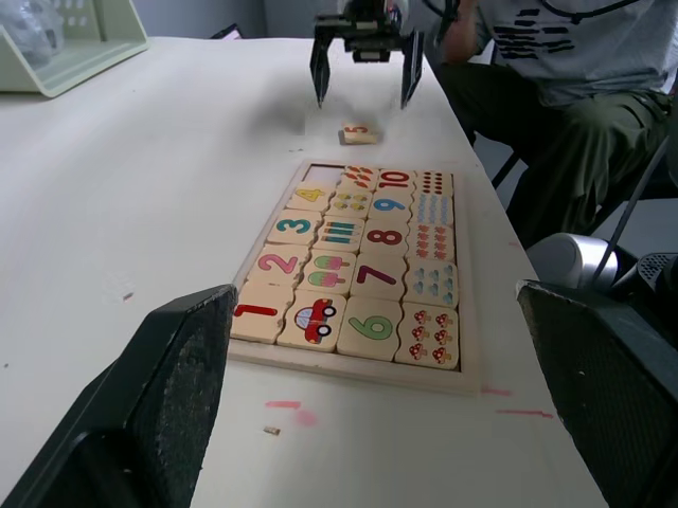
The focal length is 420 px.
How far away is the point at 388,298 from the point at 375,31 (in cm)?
27.4

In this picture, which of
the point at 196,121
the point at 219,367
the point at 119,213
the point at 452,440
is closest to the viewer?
the point at 219,367

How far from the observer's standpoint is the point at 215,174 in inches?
13.20

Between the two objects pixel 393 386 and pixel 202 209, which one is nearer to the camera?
pixel 393 386

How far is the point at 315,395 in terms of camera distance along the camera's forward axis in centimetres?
17.7

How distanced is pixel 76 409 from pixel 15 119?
508 mm

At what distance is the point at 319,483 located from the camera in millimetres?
149

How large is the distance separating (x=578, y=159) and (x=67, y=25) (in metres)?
0.938

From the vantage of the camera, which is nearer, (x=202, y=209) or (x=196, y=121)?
(x=202, y=209)

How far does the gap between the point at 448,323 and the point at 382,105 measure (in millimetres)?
320

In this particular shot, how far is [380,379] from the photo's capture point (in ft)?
0.597

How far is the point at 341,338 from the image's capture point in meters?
0.196

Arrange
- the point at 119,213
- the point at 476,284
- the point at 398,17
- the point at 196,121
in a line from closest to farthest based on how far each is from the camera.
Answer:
the point at 476,284 → the point at 119,213 → the point at 398,17 → the point at 196,121

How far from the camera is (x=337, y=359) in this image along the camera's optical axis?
0.188 metres

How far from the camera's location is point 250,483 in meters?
0.149

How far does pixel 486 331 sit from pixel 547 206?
78.5cm

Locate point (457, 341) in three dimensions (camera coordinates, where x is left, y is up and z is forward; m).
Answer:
(-0.055, -0.041, 0.195)

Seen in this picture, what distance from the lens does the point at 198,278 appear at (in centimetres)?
23.5

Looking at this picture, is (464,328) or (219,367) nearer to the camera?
(219,367)

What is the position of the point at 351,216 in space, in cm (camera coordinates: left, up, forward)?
(-0.8, 2.5, 27.6)

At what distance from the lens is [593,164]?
840 millimetres

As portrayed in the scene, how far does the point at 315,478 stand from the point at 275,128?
0.333 metres

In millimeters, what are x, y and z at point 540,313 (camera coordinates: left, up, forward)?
(-45, -13, 92)
